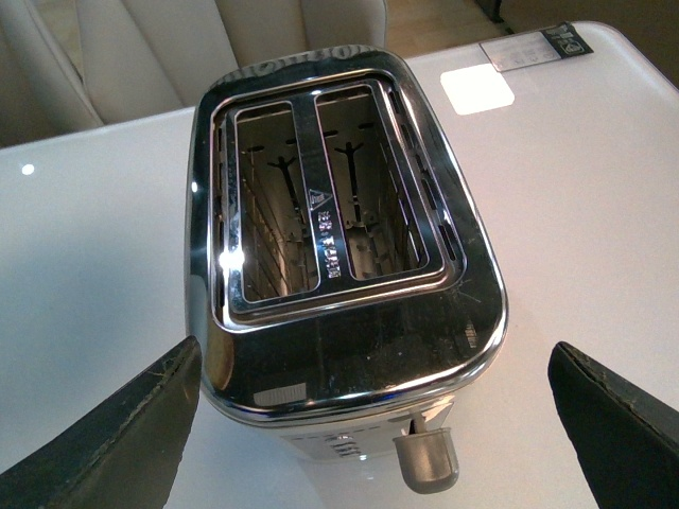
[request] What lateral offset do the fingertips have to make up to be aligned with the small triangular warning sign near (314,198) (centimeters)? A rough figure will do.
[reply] left 2 centimeters
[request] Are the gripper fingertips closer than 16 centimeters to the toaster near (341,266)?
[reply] yes
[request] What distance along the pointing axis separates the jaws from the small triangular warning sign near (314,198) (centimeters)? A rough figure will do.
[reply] approximately 14 centimeters
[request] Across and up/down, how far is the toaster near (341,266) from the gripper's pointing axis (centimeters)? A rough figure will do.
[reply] left 1 centimeter, then down 3 centimeters
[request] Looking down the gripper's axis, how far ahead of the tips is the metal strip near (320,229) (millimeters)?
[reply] approximately 118 millimeters
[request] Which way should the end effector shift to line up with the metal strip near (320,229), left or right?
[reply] left
